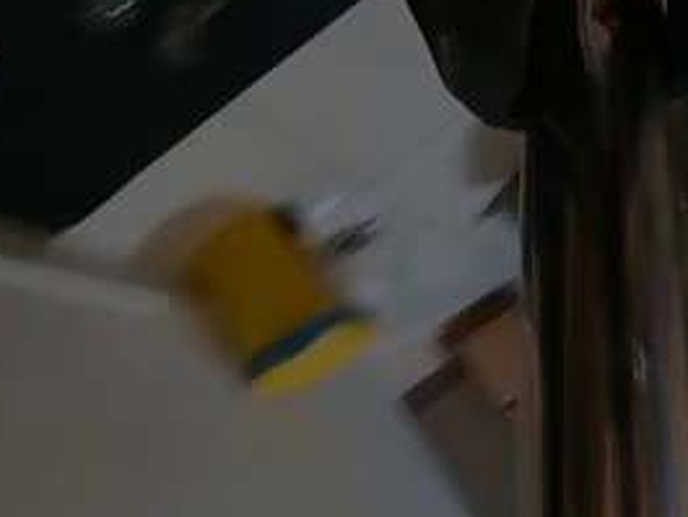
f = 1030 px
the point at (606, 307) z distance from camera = 8.3 centimeters.
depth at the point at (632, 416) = 8.0 centimeters.
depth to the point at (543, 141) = 9.0 centimeters.
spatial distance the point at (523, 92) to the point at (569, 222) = 1.2 centimeters.
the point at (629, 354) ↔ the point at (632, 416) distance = 0.5 centimeters.
